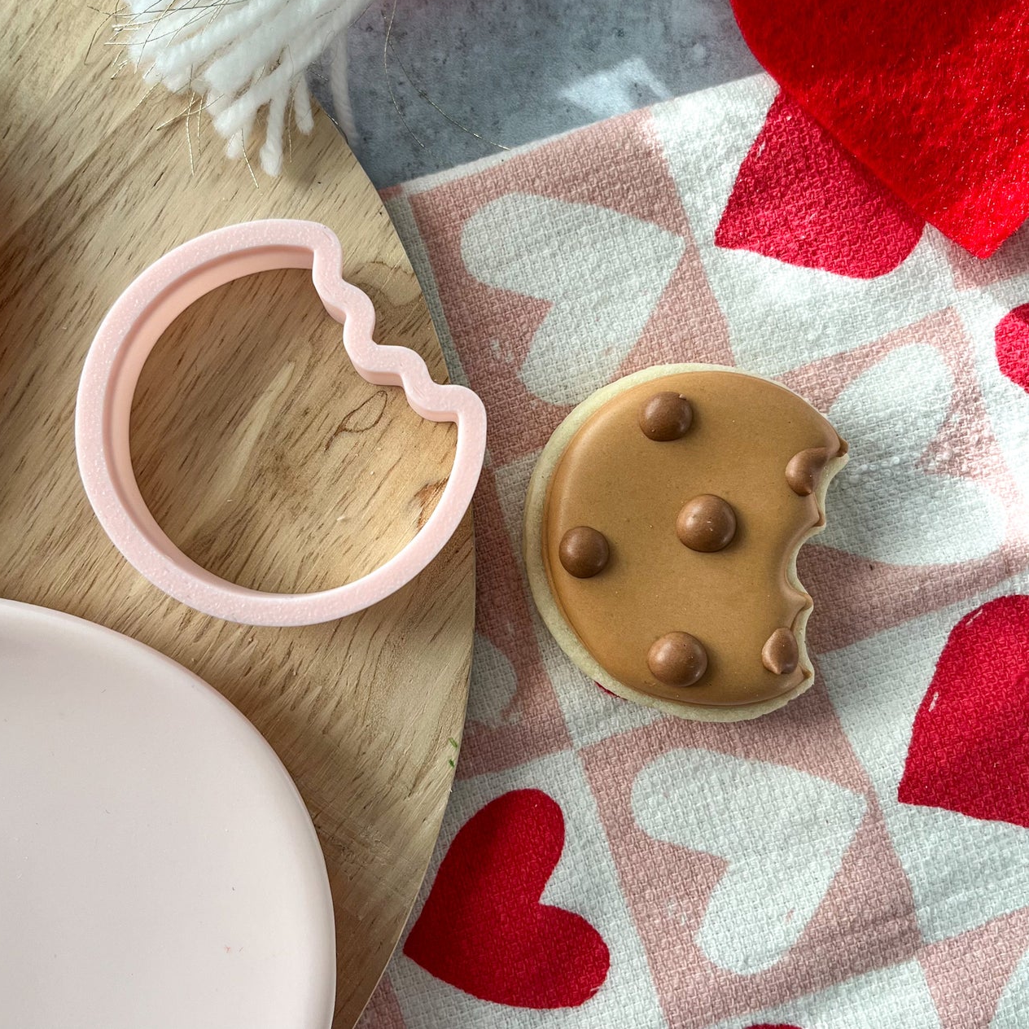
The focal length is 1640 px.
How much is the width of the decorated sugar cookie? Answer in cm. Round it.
8 cm
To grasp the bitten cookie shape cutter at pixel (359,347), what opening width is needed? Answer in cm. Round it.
9 cm
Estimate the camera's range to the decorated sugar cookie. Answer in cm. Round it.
37 cm
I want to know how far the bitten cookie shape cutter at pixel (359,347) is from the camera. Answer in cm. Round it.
35 cm
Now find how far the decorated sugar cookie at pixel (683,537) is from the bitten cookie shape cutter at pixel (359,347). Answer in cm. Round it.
8 cm
